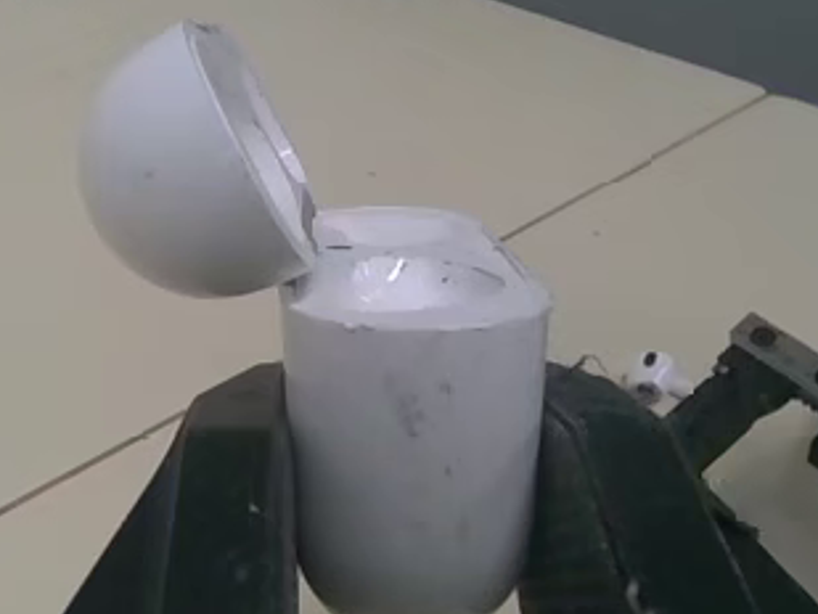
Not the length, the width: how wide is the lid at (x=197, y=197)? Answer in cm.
1.6 cm
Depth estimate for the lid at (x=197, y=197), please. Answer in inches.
2.9 in
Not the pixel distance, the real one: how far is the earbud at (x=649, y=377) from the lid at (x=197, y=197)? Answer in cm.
28.1 cm
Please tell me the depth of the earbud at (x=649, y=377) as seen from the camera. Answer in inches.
13.0 in
